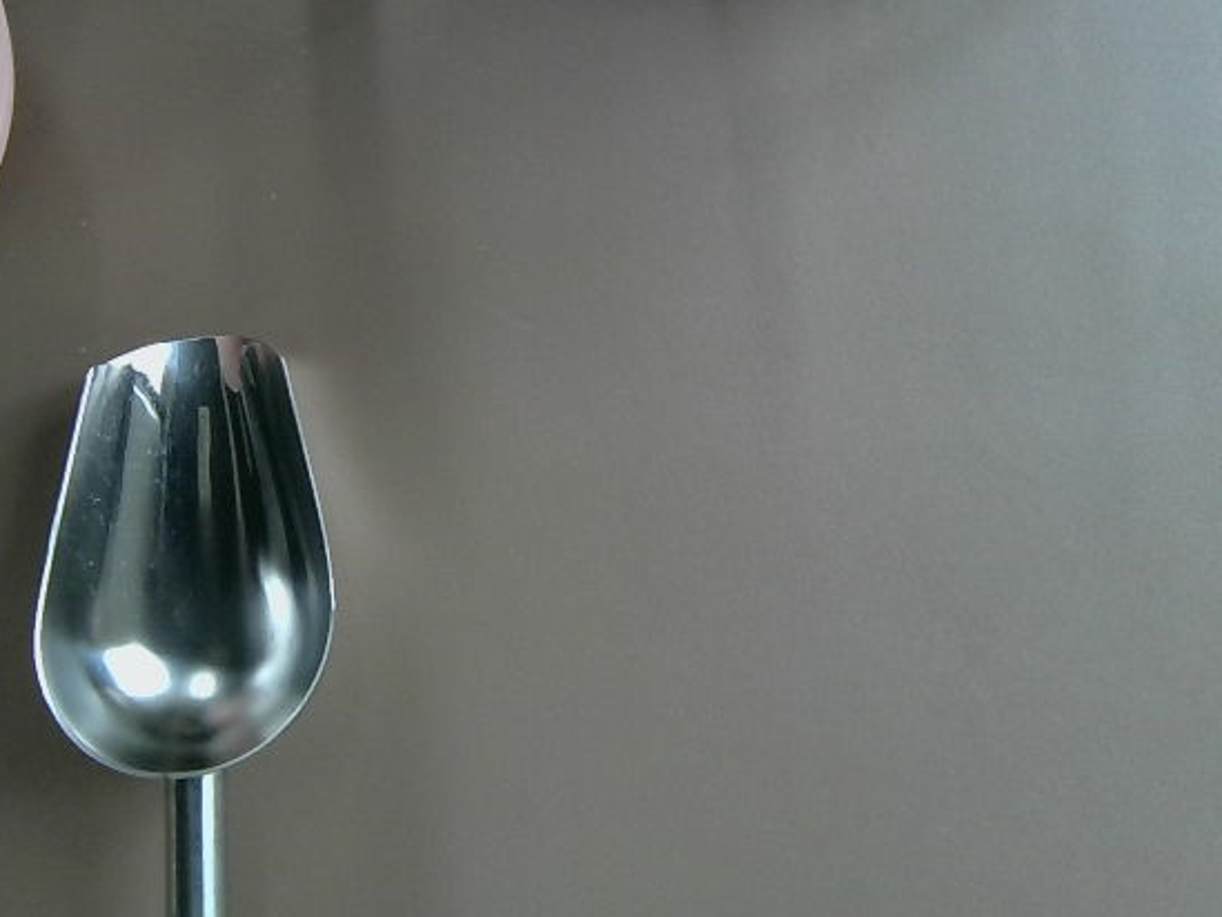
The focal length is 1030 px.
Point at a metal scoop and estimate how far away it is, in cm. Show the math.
Position in the image: (185, 593)
Edge pixels: (41, 597), (326, 649)
Apparent span = sqrt((326 - 41)^2 + (649 - 597)^2) = 290 px
Physical span: about 9.6 cm
Depth = focal length * physical span / apparent span = 1030 * 9.6 / 290 = 34.1 cm
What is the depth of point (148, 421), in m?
0.354
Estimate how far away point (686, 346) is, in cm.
36.9
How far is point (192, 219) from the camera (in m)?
0.379
